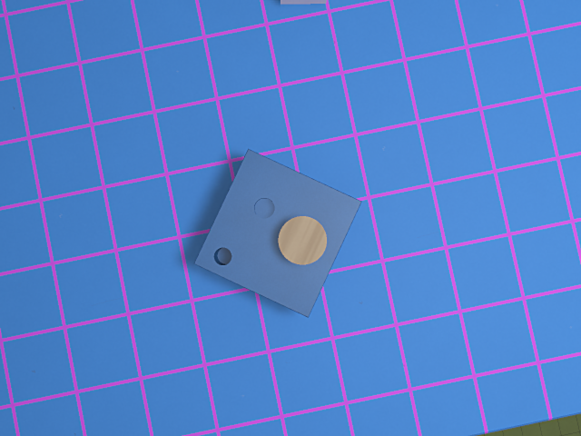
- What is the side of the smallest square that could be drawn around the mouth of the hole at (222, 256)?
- 1.2 centimetres
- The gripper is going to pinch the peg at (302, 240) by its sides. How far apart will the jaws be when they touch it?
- 3.1 centimetres
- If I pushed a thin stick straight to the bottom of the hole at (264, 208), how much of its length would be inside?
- 0.3 centimetres
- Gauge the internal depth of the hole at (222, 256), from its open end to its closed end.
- 1.5 centimetres
